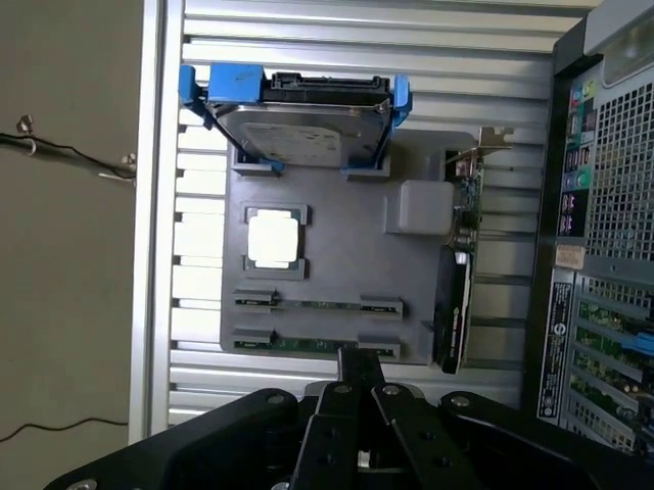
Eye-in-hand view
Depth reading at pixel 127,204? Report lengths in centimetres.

Its depth is about 121.5 centimeters.

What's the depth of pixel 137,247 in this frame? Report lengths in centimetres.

Somewhere near 36.9 centimeters.

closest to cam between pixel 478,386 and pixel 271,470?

Pixel 271,470, I think.

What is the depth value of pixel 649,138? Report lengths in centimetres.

I'd say 24.6 centimeters.

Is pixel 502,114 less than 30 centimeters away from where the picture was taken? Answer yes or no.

No.

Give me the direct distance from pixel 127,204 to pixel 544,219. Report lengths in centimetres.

Around 118.4 centimeters, point to point.

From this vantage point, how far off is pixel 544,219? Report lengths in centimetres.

Looks like 34.2 centimeters.

